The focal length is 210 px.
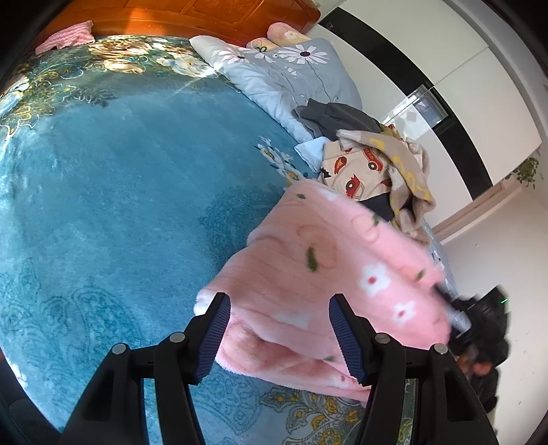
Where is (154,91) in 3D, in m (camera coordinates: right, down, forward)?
(-0.230, -0.284, 0.277)

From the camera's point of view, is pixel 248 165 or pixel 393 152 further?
pixel 393 152

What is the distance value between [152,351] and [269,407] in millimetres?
150

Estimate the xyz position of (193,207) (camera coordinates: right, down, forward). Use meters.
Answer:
(-0.092, -0.037, 0.223)

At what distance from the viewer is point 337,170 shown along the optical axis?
0.432 meters

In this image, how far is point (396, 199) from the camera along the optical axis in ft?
1.557

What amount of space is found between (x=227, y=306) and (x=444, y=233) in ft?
11.338

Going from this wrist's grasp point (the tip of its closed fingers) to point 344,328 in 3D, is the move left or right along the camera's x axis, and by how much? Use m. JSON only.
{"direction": "right", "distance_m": 0.033}

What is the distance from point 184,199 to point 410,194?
547mm

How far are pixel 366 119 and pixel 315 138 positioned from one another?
16.0 centimetres

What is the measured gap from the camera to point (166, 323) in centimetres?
14.9

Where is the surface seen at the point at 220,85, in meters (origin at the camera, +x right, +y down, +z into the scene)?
(-0.149, -0.419, 0.441)

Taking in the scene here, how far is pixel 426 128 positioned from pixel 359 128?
1346 mm

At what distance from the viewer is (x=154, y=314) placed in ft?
0.479

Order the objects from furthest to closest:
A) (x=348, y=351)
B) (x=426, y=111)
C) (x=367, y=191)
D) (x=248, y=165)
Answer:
1. (x=426, y=111)
2. (x=367, y=191)
3. (x=248, y=165)
4. (x=348, y=351)

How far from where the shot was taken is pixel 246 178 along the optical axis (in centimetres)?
30.8

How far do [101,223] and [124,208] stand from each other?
3.0 centimetres

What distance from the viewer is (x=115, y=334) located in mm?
117

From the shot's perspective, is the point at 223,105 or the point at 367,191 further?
the point at 367,191

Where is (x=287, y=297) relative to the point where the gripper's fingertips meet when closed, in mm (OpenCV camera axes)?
(9, 7, 23)

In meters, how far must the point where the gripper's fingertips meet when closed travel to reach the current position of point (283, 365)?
0.071

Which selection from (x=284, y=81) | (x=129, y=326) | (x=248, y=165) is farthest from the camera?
(x=284, y=81)

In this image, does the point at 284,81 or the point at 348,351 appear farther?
the point at 284,81

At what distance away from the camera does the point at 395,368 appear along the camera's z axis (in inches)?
2.17

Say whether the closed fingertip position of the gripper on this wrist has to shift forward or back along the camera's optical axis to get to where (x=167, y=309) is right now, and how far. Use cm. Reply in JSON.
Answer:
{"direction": "forward", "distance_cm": 2.5}

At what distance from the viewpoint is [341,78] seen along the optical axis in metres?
0.809

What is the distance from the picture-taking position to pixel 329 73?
2.516ft
